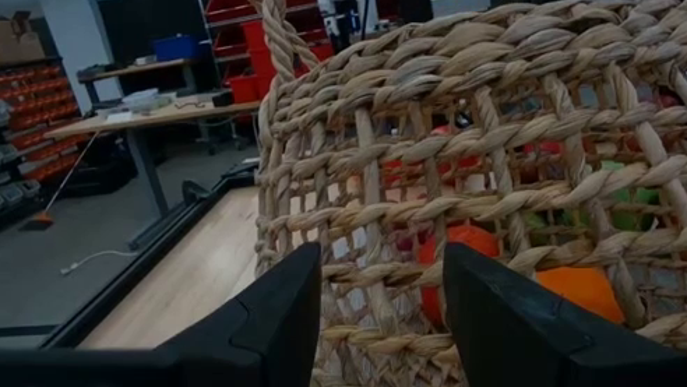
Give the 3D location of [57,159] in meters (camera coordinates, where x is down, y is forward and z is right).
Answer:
(-0.299, 4.024, -2.539)

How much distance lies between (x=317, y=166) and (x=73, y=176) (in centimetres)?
455.7

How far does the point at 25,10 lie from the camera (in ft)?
14.796

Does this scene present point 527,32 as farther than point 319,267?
Yes

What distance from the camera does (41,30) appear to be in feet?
15.070

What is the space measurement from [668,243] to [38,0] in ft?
19.336

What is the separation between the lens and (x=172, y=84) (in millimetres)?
4059

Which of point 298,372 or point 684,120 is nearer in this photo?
point 298,372

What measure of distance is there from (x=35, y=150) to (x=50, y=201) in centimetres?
54.0

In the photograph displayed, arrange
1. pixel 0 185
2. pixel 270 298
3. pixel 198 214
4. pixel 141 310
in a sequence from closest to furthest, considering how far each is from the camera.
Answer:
pixel 270 298 < pixel 141 310 < pixel 198 214 < pixel 0 185

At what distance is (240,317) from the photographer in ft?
0.226

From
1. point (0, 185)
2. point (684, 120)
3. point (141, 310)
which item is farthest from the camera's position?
point (0, 185)

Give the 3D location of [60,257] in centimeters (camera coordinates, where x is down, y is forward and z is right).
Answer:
(40.5, 286.7, -178.7)

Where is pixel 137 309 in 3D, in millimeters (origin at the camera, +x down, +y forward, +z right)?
(120, 471, -214)

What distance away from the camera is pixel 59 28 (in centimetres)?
464.7

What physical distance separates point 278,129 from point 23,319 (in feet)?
8.672

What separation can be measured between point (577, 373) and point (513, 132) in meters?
0.085

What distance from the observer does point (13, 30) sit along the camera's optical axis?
430.0cm

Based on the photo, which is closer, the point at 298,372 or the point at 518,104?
the point at 298,372

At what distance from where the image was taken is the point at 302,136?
0.180 m

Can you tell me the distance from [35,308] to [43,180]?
2145mm

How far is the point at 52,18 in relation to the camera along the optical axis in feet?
15.220

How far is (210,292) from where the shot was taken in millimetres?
477
